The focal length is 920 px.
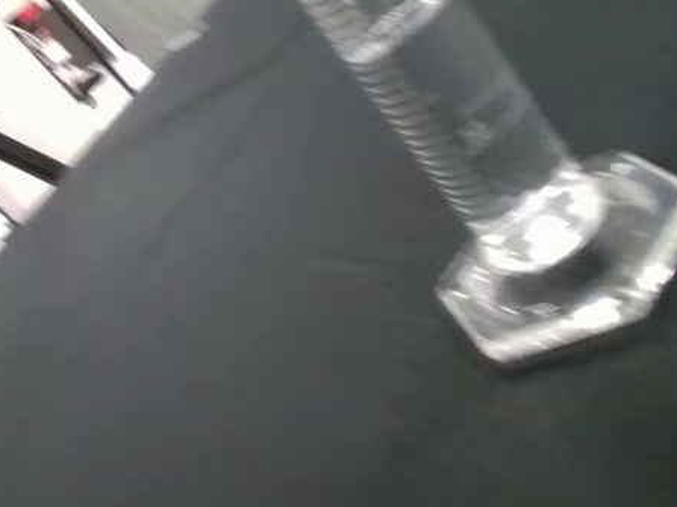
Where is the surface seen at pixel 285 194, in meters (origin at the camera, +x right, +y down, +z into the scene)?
(-0.021, -0.024, 0.367)

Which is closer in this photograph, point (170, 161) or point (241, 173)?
point (241, 173)

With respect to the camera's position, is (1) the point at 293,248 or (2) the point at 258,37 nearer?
(1) the point at 293,248

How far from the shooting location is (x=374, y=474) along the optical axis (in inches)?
8.16

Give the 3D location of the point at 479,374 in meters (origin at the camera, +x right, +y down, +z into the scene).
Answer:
(0.032, 0.027, 0.210)

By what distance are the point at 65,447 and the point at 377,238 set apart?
134 millimetres

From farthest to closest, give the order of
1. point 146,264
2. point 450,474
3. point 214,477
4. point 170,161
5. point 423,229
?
point 170,161, point 146,264, point 423,229, point 214,477, point 450,474

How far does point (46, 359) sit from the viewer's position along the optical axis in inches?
15.85

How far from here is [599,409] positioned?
7.12 inches

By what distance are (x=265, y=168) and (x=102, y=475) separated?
164 mm

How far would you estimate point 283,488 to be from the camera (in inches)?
8.84

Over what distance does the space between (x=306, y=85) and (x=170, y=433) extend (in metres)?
0.227

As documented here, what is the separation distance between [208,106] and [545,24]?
26.8cm

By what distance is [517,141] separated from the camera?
0.195m

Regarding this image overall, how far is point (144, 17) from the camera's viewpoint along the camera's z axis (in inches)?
87.61

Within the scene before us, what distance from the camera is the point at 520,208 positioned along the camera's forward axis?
20.1 centimetres

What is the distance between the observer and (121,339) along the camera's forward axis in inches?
14.30
